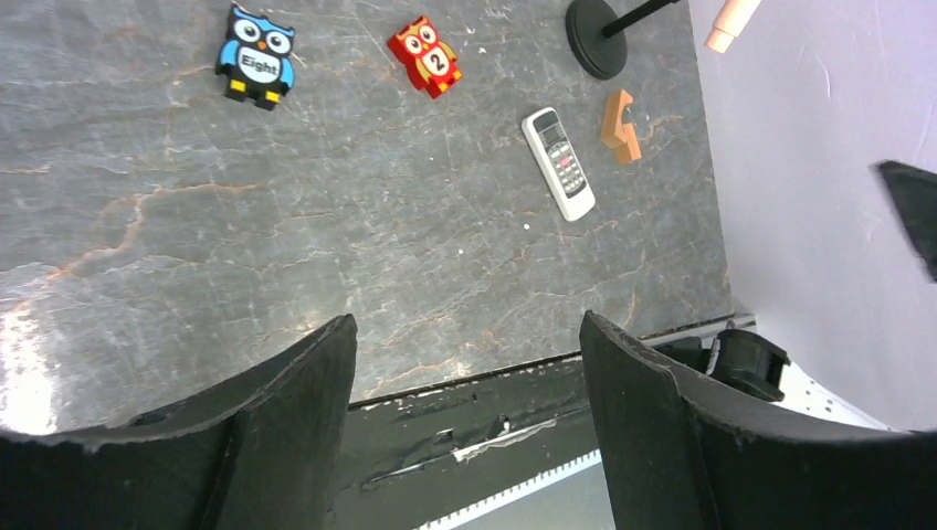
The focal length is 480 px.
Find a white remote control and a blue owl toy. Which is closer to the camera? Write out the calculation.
White remote control: at (541, 127), depth ≈ 56.2 cm
Blue owl toy: at (255, 65), depth ≈ 36.4 cm
Comparison: 36.4 < 56.2
Closer to the camera: blue owl toy
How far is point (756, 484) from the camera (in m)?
0.062
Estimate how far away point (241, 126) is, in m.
0.370
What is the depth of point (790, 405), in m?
0.539
